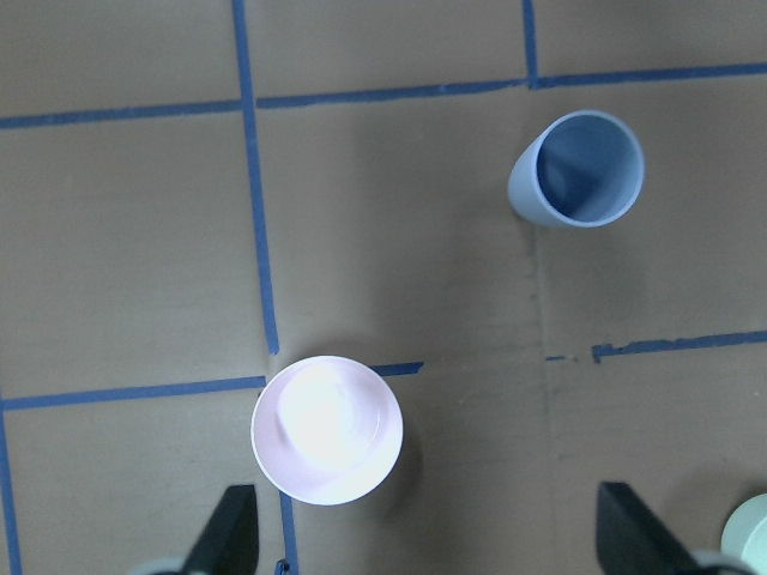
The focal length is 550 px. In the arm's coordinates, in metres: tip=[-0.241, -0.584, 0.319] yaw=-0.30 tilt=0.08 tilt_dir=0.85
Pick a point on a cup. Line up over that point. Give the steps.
Cup: at (579, 176)
Going straight down, the gripper lands at: (389, 345)
Error right in the image ~ 0.155 m
Error up in the image ~ 0.140 m
Image right, in the arm's axes = (cos(yaw), sin(yaw)) = (cos(-0.30), sin(-0.30)) = (0.955, -0.296)
Image up, in the arm's axes = (-sin(yaw), cos(yaw)) = (0.296, 0.955)
Move = error right * image right + error up * image up = 0.155 * (0.955, -0.296) + 0.140 * (0.296, 0.955) = (0.189, 0.088) m
Target = tip + move = (-0.241, -0.584) + (0.189, 0.088) = (-0.052, -0.496) m
Distance to move = sqrt(0.189**2 + 0.088**2) = 0.208 m
Lined up already (within 0.02 m)? 0.208 >= 0.02, so no
